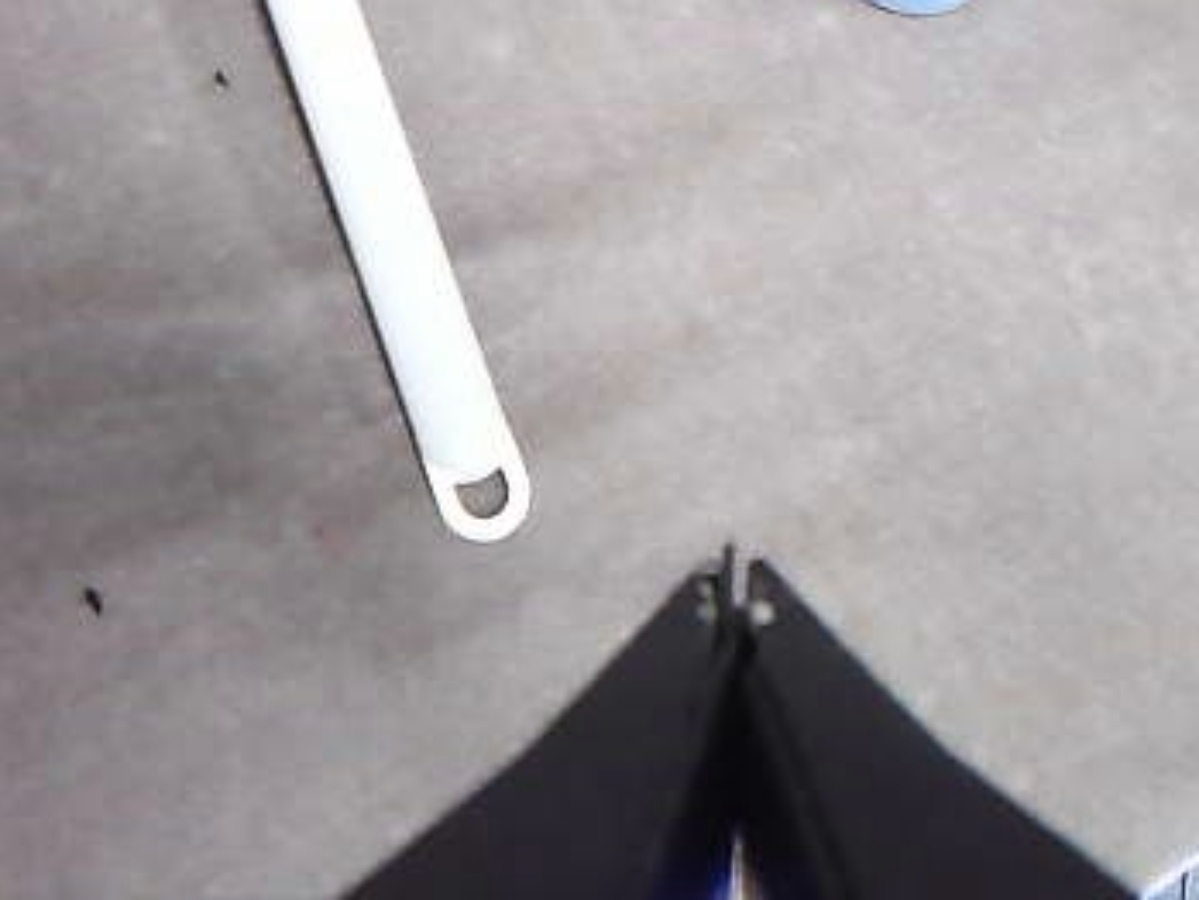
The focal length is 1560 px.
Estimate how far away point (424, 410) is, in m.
0.32
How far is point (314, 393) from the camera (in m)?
0.33
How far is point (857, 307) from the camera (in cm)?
37.3
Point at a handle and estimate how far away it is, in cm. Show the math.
Location: (407, 276)
Edges: (335, 198), (416, 170)
Apparent size = √((416 − 335)² + (198 − 170)²) = 86 px
Actual size ≈ 1.8 cm
Depth = focal length × actual size / apparent size = 1560 × 1.8 / 86 = 32.7 cm
